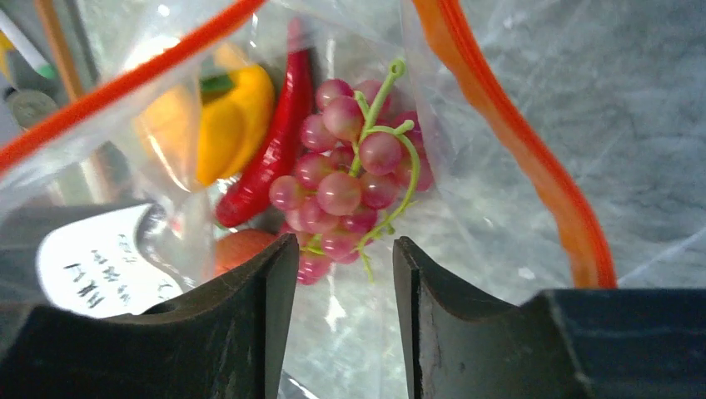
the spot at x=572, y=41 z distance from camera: 0.125 m
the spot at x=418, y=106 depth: 0.168 m
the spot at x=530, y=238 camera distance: 0.162 m
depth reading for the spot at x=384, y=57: 0.168 m
